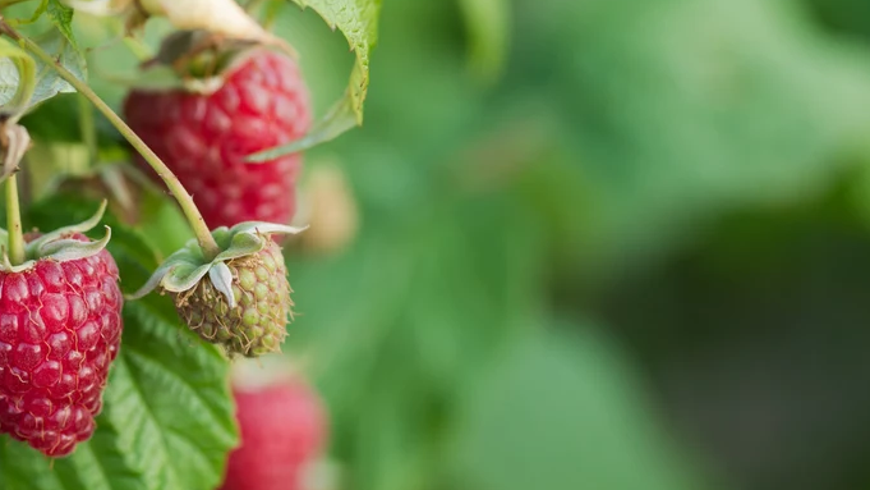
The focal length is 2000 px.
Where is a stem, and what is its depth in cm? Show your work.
Position in the image: (141, 149)
Edge pixels: (26, 37), (216, 255)
Apparent span = sqrt((216 - 26)^2 + (255 - 37)^2) = 289 px
Physical span ≈ 2.9 cm
Depth = focal length * physical span / apparent span = 2000 * 2.9 / 289 = 20.1 cm
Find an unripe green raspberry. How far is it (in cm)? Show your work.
Position in the image: (247, 305)
Edge pixels: (198, 334), (285, 275)
Apparent span = sqrt((285 - 198)^2 + (334 - 275)^2) = 105 px
Physical span ≈ 1.1 cm
Depth = focal length * physical span / apparent span = 2000 * 1.1 / 105 = 21.0 cm
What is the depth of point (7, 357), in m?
0.20
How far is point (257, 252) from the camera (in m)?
0.21
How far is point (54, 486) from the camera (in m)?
0.23
